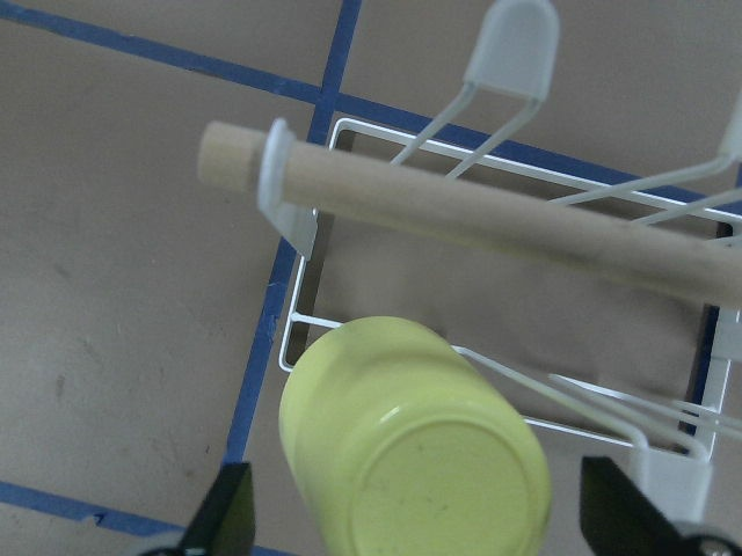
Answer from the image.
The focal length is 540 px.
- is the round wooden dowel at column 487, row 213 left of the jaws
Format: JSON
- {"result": false}
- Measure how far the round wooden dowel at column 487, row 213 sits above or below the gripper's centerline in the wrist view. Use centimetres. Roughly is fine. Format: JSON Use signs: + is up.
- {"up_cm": 8}
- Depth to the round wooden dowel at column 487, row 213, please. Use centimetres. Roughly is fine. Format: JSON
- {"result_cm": 11}
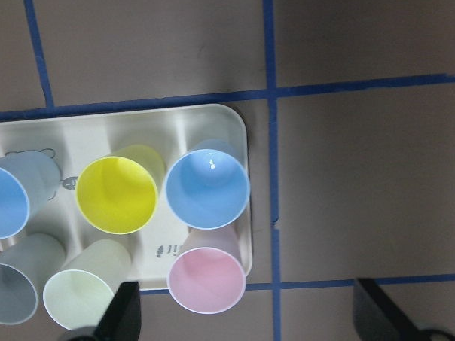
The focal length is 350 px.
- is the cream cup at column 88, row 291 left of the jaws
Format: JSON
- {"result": true}
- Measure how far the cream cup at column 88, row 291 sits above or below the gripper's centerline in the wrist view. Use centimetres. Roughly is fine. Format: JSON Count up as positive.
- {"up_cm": -10}
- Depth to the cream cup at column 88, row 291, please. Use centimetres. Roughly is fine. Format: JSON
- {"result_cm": 37}
